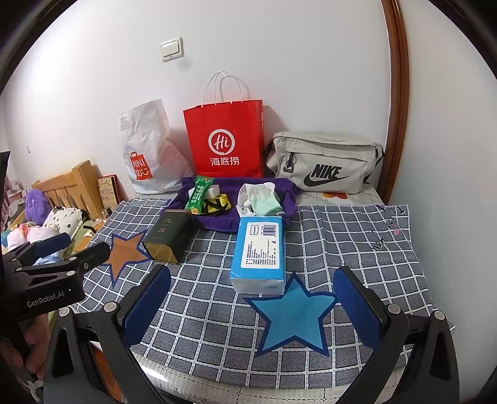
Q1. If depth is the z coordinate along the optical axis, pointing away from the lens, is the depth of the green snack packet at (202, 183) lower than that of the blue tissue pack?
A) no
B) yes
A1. A

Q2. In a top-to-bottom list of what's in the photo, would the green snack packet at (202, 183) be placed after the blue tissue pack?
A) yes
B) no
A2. B

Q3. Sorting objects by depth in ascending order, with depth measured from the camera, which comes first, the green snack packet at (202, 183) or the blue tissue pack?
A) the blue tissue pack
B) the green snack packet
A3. A

